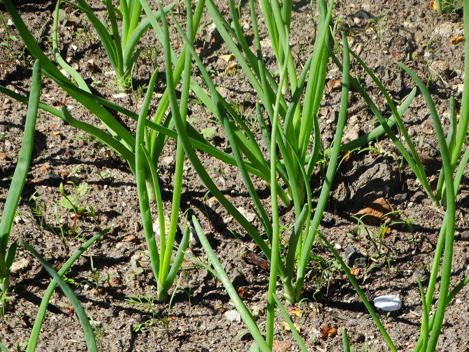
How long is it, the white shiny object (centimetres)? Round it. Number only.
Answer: 3
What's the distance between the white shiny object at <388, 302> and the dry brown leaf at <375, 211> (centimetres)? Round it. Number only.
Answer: 13
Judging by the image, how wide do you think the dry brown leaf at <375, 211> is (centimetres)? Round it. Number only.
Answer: 3
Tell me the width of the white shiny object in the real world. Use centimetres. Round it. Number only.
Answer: 2
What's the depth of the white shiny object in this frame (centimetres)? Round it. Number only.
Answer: 79
